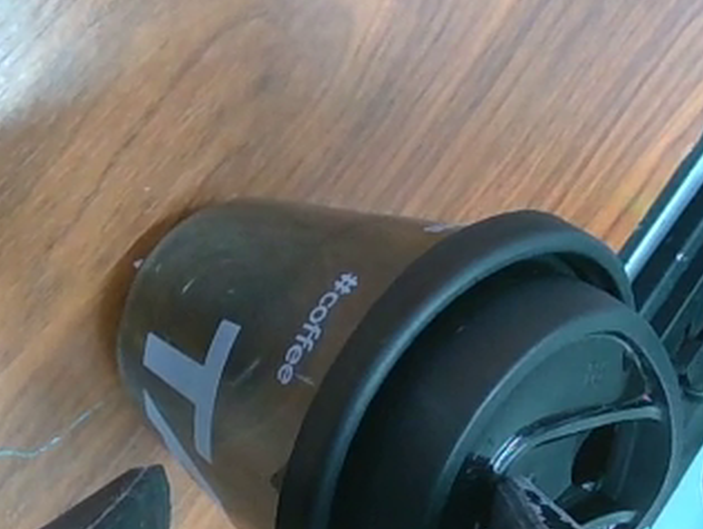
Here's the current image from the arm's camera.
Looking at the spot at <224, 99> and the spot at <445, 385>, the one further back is the spot at <224, 99>.
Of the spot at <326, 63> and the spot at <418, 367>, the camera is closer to the spot at <418, 367>.
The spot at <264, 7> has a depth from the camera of 21 centimeters.
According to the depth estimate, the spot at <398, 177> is 26 centimeters from the camera.
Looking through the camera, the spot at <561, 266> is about 15 centimeters away.
